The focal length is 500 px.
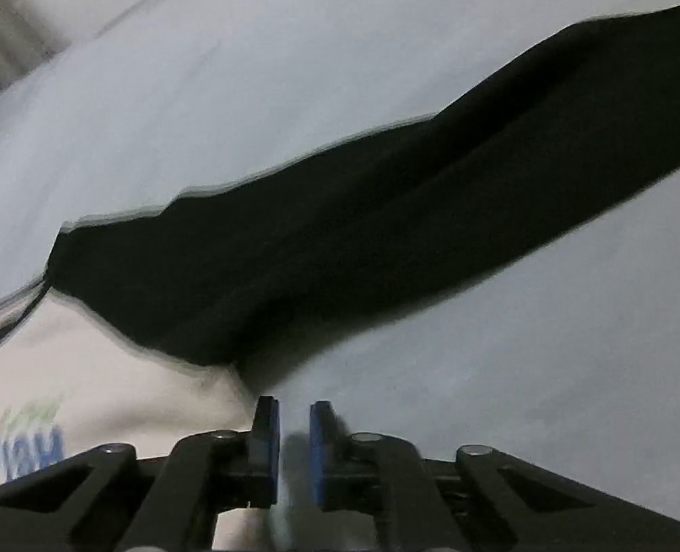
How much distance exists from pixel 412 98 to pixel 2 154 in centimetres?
80.0

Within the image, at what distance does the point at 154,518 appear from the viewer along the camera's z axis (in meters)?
0.064

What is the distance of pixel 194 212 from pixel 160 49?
1.554ft

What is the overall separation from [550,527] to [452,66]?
27.1 centimetres

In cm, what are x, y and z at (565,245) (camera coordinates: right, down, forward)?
(8.3, -1.2, 17.2)

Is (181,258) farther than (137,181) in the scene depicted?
No

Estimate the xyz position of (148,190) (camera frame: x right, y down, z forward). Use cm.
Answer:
(-13.7, -6.3, 34.4)

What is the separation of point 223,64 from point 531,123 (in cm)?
34.4

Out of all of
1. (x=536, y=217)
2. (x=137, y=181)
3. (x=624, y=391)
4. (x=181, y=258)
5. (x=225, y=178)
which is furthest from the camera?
(x=137, y=181)

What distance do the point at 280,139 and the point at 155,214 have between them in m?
0.090

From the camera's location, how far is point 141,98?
1.651ft

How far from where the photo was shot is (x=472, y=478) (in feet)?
0.274

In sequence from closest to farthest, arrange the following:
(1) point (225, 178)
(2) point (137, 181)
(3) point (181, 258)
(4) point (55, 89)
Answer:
1. (3) point (181, 258)
2. (1) point (225, 178)
3. (2) point (137, 181)
4. (4) point (55, 89)

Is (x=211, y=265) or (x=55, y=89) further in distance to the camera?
(x=55, y=89)

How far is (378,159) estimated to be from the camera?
0.224 metres

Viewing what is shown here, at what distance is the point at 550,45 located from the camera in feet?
0.707

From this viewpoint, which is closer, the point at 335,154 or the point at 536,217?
the point at 536,217

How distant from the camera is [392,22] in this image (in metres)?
0.353

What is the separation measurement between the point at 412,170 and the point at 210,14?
22.01 inches

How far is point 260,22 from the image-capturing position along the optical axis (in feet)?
1.610

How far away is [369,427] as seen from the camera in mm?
160

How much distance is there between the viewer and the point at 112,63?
723 millimetres

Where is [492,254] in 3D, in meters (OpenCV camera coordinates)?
(0.057, -0.008, 0.182)
